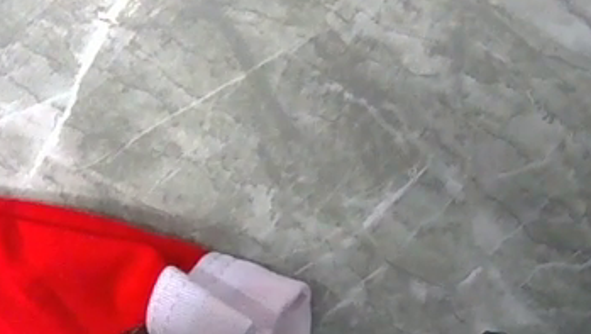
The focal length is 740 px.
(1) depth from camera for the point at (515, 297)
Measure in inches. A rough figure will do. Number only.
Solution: 6
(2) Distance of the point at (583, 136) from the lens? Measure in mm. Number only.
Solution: 150
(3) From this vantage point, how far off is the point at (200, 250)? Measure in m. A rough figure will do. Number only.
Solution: 0.15
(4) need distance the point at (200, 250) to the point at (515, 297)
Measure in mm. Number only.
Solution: 68
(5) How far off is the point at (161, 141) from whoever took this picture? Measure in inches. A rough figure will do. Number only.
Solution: 6
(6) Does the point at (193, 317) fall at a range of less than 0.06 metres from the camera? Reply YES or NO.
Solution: NO
